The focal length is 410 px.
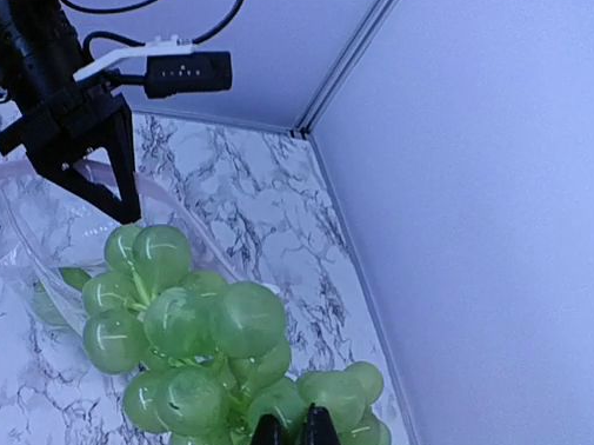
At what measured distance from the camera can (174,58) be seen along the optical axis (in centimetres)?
22.0

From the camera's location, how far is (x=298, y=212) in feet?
2.476

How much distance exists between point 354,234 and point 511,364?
0.395 m

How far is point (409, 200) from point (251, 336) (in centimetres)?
61.1

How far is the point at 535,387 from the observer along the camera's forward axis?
435 millimetres

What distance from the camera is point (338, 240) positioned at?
2.498ft

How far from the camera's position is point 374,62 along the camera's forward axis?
30.27 inches

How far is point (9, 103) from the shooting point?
58.7cm

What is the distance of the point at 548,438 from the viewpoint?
0.402 meters

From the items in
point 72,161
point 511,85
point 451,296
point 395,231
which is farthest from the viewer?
point 395,231

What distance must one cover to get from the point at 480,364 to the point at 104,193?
20.66 inches

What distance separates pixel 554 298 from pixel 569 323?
38mm

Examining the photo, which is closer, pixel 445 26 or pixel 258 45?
pixel 445 26

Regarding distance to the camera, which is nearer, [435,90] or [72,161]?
[72,161]

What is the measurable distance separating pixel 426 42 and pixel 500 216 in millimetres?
341

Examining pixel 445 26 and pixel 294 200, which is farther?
pixel 294 200

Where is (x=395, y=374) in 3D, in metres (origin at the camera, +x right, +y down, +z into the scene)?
(0.168, 0.255, 0.637)

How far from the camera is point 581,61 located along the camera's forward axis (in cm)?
40.9

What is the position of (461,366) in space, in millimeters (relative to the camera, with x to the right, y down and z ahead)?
(247, 213, 545)

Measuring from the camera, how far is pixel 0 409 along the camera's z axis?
1.129 ft

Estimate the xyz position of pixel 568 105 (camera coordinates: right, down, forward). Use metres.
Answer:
(0.353, -0.150, 0.430)

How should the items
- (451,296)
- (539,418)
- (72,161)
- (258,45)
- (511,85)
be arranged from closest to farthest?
(72,161) < (539,418) < (511,85) < (451,296) < (258,45)

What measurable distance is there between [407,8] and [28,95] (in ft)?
2.305
